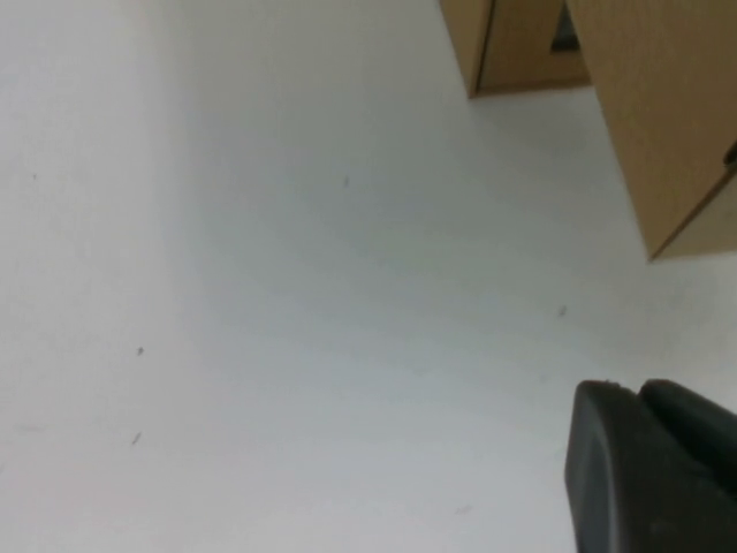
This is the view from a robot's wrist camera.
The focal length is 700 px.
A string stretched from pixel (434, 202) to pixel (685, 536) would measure 351 mm.
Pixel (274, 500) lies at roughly 342 mm from the camera.
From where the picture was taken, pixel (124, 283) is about 395 mm away.
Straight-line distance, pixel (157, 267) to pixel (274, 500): 149 mm.
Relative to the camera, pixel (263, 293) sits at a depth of 389 mm.
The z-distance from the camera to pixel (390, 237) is 405 mm.
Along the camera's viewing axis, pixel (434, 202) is 416 mm out.
